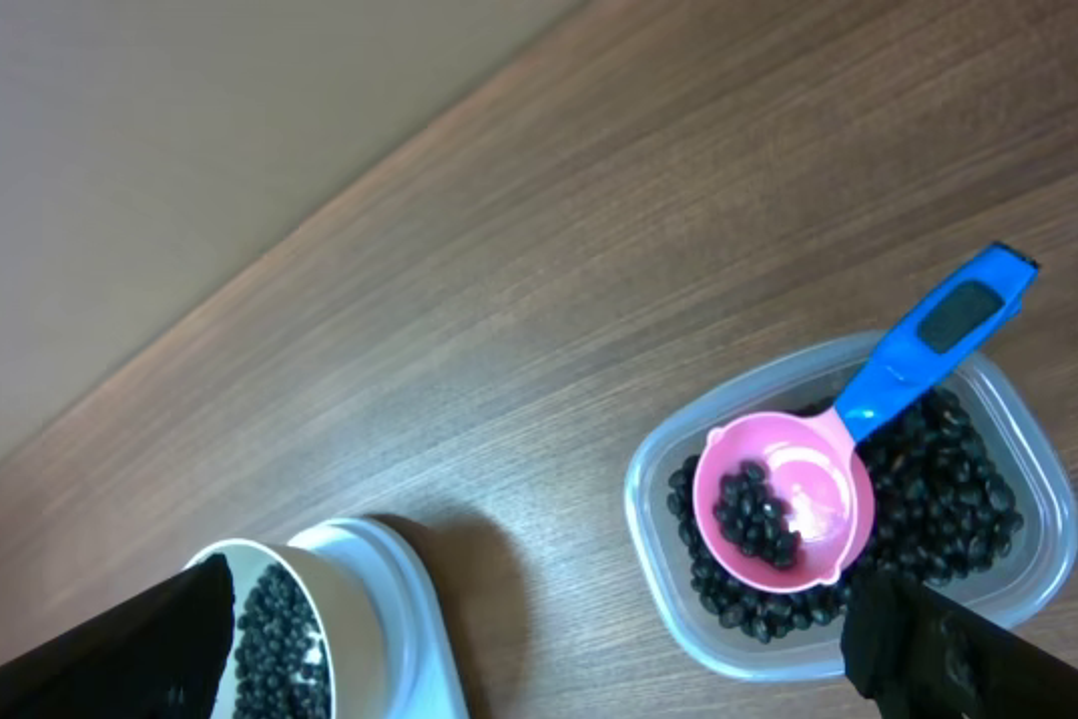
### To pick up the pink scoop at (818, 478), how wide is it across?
about 7.5 centimetres

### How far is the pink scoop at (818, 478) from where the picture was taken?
about 27.8 centimetres

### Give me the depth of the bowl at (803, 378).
about 26.9 centimetres

